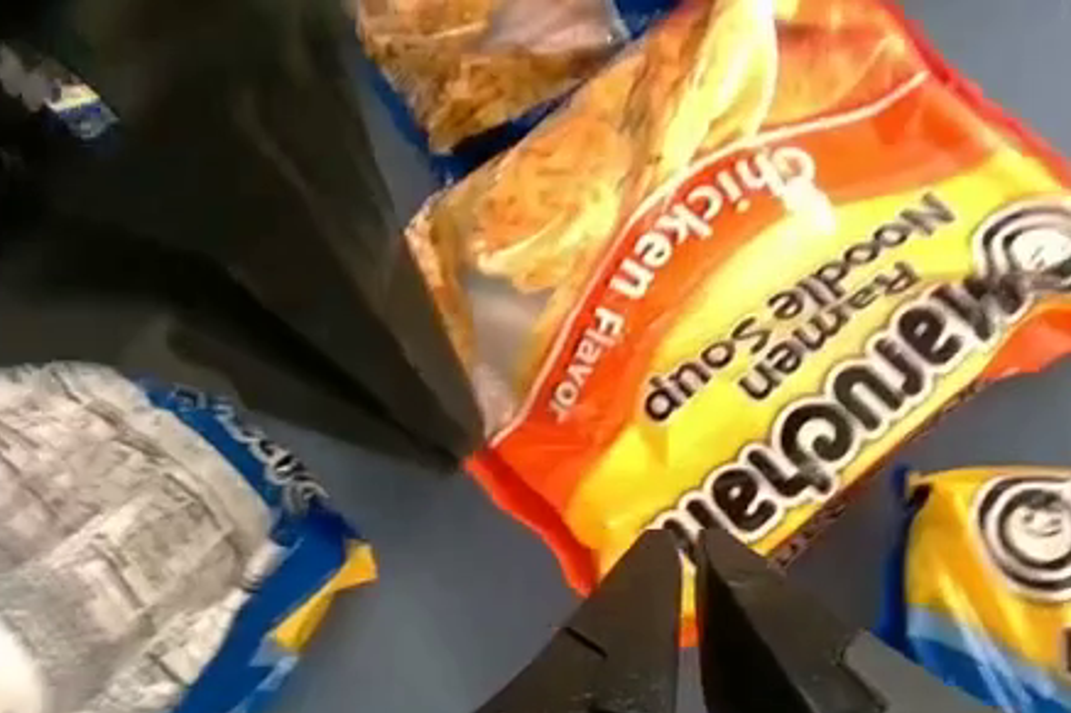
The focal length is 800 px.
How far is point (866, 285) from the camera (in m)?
0.142
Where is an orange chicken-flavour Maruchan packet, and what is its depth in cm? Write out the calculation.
Position in the image: (780, 246)
Opposite edges: (483, 480), (981, 98)
Size in pixels = sqrt((981 - 483)**2 + (480 - 98)**2) = 628 px
True size ~ 11.8 cm
Depth = focal length * true size / size in pixels = 800 * 11.8 / 628 = 15.0 cm
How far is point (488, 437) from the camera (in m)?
0.153
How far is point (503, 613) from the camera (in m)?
0.170
